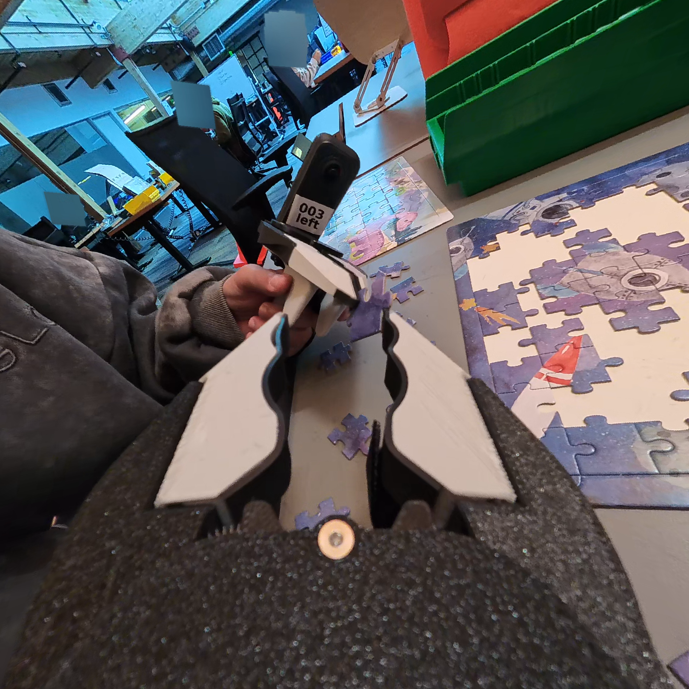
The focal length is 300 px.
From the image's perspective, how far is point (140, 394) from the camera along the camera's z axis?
0.28 metres

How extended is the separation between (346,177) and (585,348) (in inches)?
9.00

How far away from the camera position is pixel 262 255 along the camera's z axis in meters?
1.17

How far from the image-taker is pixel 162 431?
7.5 centimetres

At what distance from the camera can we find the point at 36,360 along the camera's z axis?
0.22 meters

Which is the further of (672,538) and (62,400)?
(62,400)

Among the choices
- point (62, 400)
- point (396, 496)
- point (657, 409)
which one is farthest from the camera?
point (62, 400)

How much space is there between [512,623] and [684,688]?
148 millimetres

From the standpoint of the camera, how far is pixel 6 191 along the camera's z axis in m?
4.33

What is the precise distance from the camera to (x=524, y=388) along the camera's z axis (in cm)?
20.5

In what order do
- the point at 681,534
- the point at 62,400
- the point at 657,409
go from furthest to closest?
the point at 62,400, the point at 657,409, the point at 681,534

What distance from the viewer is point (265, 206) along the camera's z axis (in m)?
1.09

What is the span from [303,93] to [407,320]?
9.982ft

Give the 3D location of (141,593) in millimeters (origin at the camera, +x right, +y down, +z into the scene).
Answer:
(-30, 37, 45)

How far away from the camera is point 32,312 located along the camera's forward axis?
24.0 centimetres

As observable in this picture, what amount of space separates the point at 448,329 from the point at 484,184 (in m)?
0.23

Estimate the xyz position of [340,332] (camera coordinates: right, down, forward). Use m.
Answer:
(-0.004, -0.013, 0.333)

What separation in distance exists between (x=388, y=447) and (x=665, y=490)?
0.539 ft

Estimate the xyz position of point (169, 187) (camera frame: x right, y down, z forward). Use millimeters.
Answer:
(-1663, -1494, 2872)

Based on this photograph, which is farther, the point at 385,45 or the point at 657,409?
the point at 385,45

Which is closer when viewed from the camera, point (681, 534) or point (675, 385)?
point (681, 534)

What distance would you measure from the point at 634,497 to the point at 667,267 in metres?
0.16

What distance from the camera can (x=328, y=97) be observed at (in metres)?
2.47
